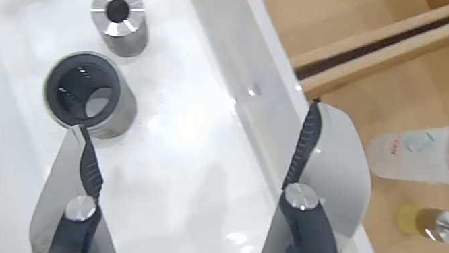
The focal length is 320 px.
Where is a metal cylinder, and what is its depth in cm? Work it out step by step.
Location: (116, 7)
Edge pixels: (99, 32), (144, 10)
Size in pixels = sqrt((144 - 99)^2 + (32 - 10)^2) = 50 px
True size ≈ 3.6 cm
Distance from the camera = focal length * true size / size in pixels = 320 * 3.6 / 50 = 23.0 cm
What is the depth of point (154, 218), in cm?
26.4
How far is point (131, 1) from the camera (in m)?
0.229
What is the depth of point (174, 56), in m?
0.280
